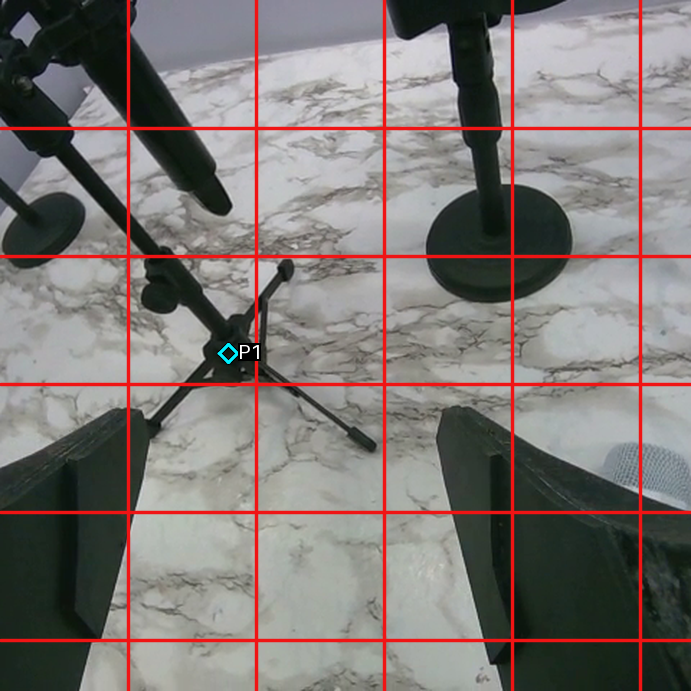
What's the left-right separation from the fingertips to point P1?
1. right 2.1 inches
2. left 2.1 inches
2
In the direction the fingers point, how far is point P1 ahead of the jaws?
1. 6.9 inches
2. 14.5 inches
1
